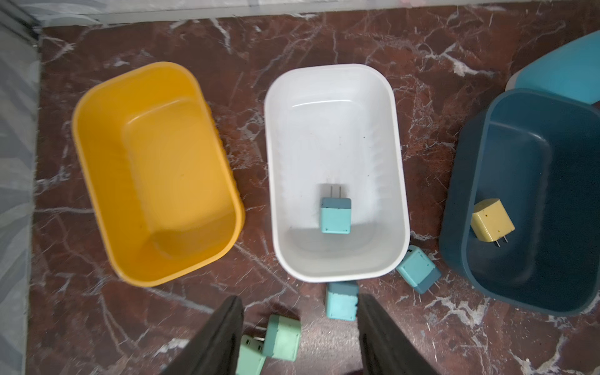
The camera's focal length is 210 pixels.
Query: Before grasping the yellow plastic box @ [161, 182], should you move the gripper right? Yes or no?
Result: No.
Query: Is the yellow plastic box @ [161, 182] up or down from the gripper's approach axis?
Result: Down.
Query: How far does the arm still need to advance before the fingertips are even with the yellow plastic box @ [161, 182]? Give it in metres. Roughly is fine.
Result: 0.22 m.
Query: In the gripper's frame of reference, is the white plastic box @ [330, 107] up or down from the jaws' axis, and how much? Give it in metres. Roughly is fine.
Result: Up 0.04 m.
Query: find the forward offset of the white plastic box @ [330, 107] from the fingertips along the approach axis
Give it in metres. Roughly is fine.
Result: 0.28 m.
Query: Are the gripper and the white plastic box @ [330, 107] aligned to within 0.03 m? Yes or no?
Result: No.
